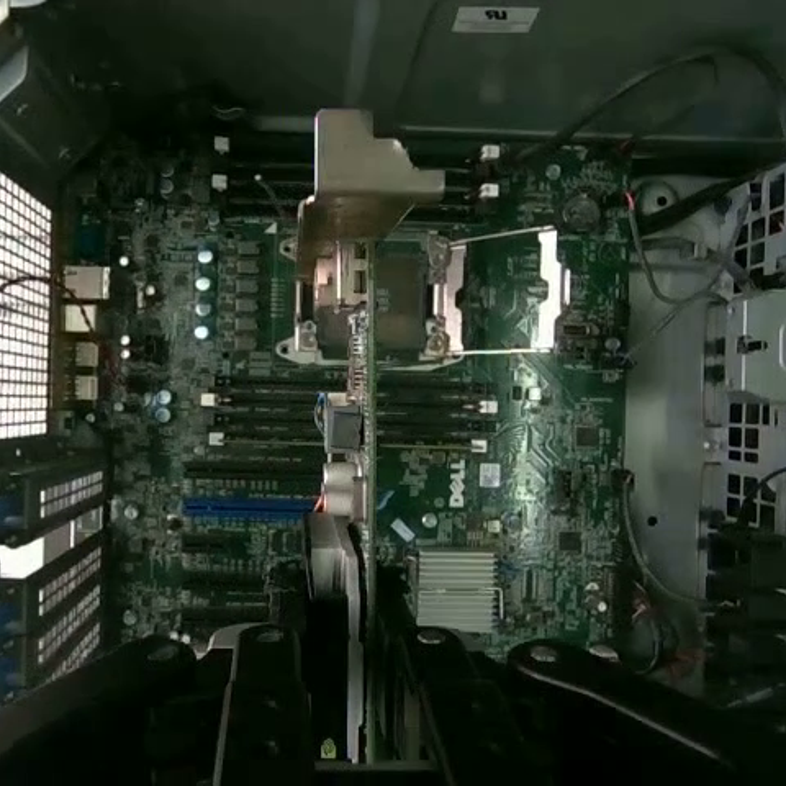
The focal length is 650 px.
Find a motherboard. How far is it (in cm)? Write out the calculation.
Position in the image: (194, 361)
Edges: (62, 394), (622, 397)
Apparent size = √((622 - 62)² + (397 - 394)²) = 560 px
True size ≈ 30.0 cm
Distance from the camera = focal length × true size / apparent size = 650 × 30.0 / 560 = 34.8 cm
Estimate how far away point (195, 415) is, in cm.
35.2
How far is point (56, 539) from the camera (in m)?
0.281
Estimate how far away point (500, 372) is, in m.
0.351
